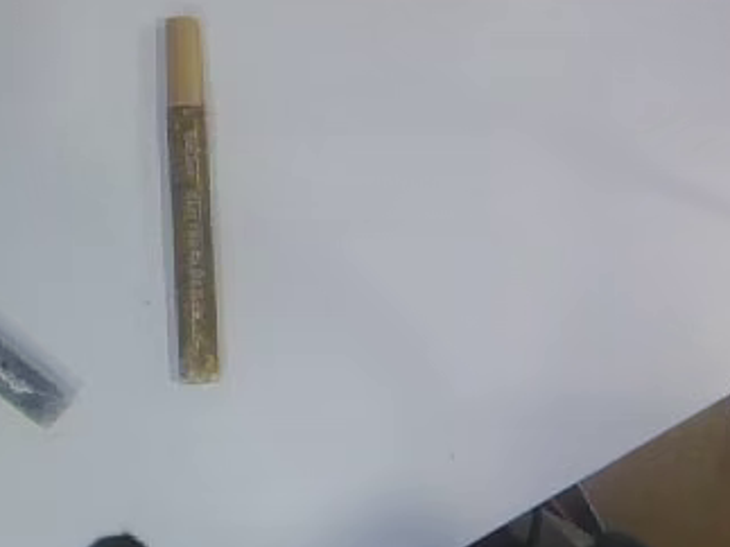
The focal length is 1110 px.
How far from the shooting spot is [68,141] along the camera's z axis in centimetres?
39.2

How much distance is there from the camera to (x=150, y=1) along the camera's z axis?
40.4cm

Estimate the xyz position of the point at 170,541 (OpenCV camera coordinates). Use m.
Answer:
(-0.069, 0.095, 0.390)

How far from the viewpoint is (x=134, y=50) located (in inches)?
15.79

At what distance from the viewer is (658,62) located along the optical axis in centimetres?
46.1

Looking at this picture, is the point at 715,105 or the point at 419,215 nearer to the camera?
the point at 419,215

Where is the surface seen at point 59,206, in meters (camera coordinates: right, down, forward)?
(-0.107, -0.023, 0.389)

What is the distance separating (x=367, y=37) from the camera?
426mm

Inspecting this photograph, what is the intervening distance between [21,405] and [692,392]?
262mm

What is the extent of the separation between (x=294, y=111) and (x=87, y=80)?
0.075 meters

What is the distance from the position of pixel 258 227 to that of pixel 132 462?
9.6cm

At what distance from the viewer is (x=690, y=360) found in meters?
0.454

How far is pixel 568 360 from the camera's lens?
439 millimetres

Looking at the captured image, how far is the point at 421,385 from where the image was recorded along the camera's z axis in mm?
421

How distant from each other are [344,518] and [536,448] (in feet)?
0.267

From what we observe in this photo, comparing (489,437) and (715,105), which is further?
(715,105)

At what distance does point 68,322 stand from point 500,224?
0.168 meters

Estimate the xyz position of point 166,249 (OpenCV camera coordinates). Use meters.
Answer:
(-0.071, -0.008, 0.398)

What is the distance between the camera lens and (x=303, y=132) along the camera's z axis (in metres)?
0.416

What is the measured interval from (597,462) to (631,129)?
0.441ft
